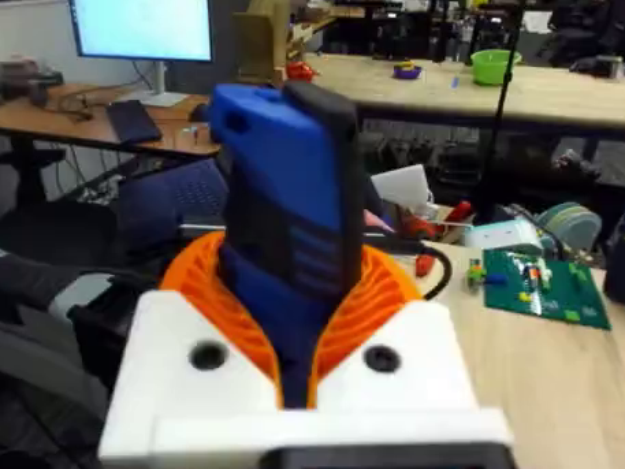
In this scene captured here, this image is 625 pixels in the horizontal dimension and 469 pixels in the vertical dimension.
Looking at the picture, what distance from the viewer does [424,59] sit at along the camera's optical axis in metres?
2.799

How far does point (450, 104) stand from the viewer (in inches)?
80.79

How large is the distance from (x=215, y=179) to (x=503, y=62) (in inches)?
69.26

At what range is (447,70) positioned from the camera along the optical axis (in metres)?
2.596

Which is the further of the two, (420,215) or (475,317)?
(420,215)

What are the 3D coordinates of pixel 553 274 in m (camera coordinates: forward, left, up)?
(0.804, -0.372, -0.061)

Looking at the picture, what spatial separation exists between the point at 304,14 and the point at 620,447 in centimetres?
431.4

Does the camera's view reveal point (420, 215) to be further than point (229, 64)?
No

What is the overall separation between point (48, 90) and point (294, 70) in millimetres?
1101

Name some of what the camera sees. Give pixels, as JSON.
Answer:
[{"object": "blue screwdriver", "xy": [287, 190]}]

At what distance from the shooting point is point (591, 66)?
8.344ft

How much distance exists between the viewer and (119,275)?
42.4 centimetres

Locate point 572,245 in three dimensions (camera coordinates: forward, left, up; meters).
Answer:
(1.069, -0.534, -0.022)

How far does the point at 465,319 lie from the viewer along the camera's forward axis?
706 mm

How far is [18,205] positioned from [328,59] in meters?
1.732

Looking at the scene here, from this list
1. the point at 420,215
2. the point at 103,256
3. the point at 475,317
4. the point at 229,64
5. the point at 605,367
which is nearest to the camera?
the point at 605,367

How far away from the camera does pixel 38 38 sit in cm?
241.3

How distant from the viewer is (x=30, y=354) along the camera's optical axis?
0.442 meters
